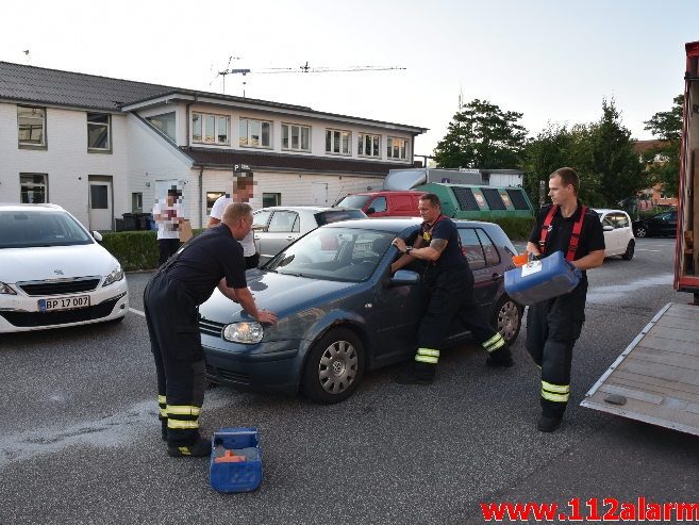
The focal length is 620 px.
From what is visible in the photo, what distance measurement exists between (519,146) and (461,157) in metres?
6.61

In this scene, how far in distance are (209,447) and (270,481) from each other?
1.91 ft

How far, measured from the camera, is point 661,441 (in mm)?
4372

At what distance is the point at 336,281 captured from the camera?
212 inches

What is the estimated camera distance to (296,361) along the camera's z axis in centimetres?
471

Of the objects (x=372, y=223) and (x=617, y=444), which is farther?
(x=372, y=223)

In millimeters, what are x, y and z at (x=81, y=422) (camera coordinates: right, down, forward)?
(-2013, 1199, 4673)

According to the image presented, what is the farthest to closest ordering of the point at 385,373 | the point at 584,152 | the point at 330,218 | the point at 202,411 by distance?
the point at 584,152 → the point at 330,218 → the point at 385,373 → the point at 202,411

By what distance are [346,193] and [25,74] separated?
14.9 meters

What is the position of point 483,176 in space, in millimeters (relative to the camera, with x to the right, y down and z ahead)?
(6516, -4187, 29985)

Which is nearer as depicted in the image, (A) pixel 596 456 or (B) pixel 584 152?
(A) pixel 596 456

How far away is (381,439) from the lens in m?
4.35

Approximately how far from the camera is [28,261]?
7.00 m

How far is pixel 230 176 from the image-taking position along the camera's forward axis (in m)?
25.4

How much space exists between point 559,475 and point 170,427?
246 cm

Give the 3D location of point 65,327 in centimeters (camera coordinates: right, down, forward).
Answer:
(-329, 75, 721)

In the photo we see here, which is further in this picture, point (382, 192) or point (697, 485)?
point (382, 192)

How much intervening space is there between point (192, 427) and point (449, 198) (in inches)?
703

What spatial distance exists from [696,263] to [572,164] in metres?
28.8

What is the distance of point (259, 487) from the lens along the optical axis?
3624 mm

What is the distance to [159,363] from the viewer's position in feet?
13.6

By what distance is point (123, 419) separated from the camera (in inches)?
187

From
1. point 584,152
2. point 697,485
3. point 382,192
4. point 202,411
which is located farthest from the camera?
point 584,152
